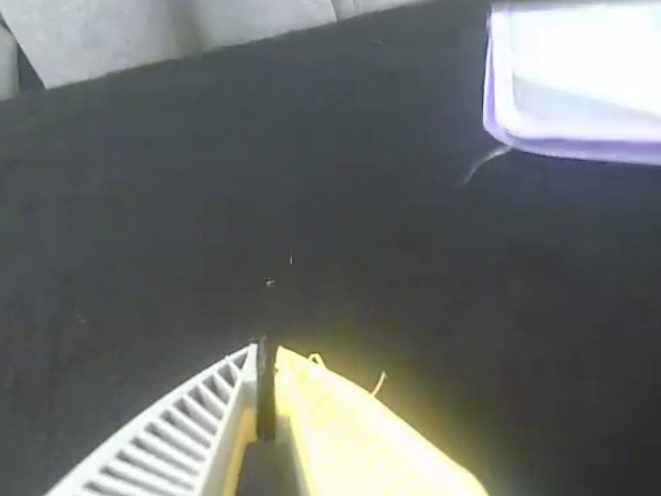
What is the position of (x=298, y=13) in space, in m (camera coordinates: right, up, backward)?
(-0.031, 0.221, -0.559)

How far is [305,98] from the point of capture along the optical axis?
378mm

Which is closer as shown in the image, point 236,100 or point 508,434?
point 508,434

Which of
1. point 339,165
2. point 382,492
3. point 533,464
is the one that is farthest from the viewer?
point 339,165

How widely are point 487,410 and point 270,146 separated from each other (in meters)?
0.199

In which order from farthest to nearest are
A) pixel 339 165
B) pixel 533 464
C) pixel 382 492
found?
1. pixel 339 165
2. pixel 533 464
3. pixel 382 492

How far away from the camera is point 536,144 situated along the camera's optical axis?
0.315m

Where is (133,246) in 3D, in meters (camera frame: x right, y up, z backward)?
(-0.105, 0.001, -0.315)

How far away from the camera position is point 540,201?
29.2cm

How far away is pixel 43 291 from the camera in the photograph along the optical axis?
0.302m

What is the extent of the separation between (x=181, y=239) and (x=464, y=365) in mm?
160

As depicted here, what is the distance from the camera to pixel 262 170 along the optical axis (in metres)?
0.338

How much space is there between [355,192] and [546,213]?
3.78 inches

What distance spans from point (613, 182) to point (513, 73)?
9.7cm

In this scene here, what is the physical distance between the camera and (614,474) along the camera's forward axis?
20.7 centimetres

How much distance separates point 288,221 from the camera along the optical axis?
0.309 m

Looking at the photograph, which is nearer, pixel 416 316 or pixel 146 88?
pixel 416 316

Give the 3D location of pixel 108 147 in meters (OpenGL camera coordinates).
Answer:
(-0.141, 0.064, -0.375)

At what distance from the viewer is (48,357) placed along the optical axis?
275 millimetres

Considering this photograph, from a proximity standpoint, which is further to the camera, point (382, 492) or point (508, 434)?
point (508, 434)

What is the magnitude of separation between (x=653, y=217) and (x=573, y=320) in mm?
70

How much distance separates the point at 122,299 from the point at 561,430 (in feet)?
0.675

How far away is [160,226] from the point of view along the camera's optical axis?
1.054 ft
